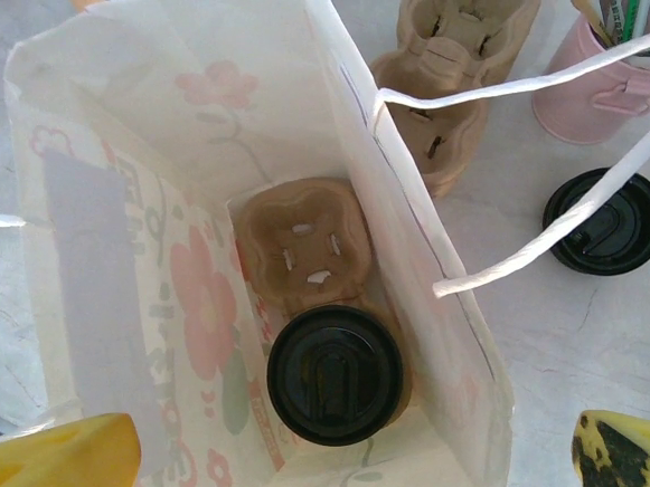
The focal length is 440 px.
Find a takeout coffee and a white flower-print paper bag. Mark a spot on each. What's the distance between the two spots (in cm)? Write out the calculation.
Takeout coffee: at (335, 374), depth ≈ 27.3 cm
White flower-print paper bag: at (106, 223), depth ≈ 18.9 cm
Offset across the image ≈ 12.9 cm
Depth offset = 27.3 − 18.9 = 8.4 cm
Straight-line distance = √(offset across the image² + depth offset²) = √(12.9² + 8.4²) = 15.4 cm
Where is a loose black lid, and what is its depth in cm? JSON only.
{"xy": [604, 222], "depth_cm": 37.8}
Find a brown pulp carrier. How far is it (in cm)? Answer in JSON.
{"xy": [302, 240], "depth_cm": 41.6}
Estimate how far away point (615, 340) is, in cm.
38.9
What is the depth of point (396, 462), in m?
0.230
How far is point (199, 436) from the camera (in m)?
0.217
